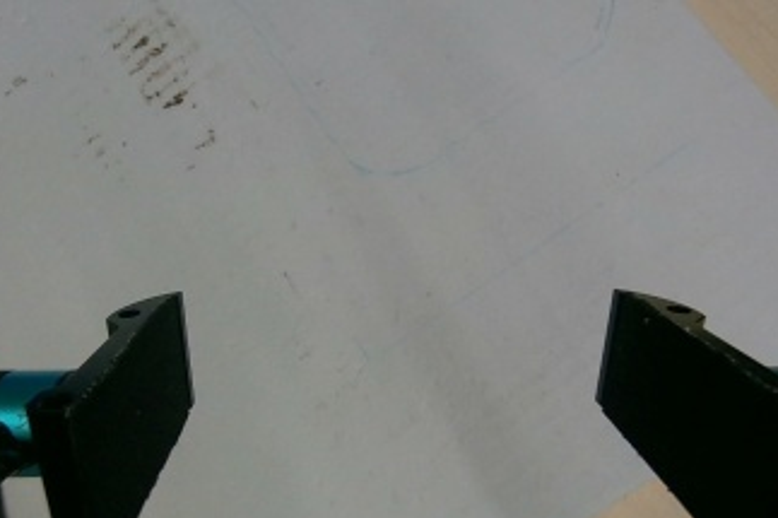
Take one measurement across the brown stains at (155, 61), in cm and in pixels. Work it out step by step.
Physical size ~ 4.0 cm
Endpoints: (133, 75), (190, 40)
Size in the image = sqrt((190 - 133)**2 + (75 - 40)**2) = 67 px
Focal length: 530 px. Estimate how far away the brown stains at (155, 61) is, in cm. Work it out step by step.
Depth = focal length * physical size / size in the image = 530 * 4.0 / 67 = 31.6 cm
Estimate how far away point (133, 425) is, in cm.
7.7
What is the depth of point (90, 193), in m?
0.304
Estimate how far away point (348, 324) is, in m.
0.278
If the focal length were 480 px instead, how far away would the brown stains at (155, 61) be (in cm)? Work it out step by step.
Depth = focal length * physical size / size in the image = 480 * 4.0 / 67 = 28.7 cm
